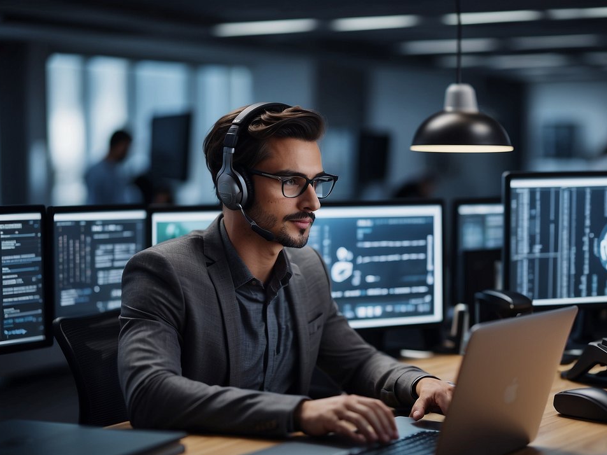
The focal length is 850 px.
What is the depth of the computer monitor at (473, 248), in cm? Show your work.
Opposite edges: (474, 199), (471, 314)
Real size: about 37.5 cm
Size in pixels = sqrt((474 - 471)^2 + (314 - 199)^2) = 115 px
Depth = focal length * real size / size in pixels = 850 * 37.5 / 115 = 277.2 cm
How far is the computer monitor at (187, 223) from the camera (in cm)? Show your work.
Opposite edges: (149, 216), (221, 212)
Real size: about 19.9 cm
Size in pixels = sqrt((221 - 149)^2 + (216 - 212)^2) = 72 px
Depth = focal length * real size / size in pixels = 850 * 19.9 / 72 = 234.9 cm
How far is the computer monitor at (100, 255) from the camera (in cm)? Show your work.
Opposite edges: (91, 206), (91, 314)
Real size: about 30.6 cm
Size in pixels = 314 - 206 = 108 px
Depth = focal length * real size / size in pixels = 850 * 30.6 / 108 = 240.8 cm
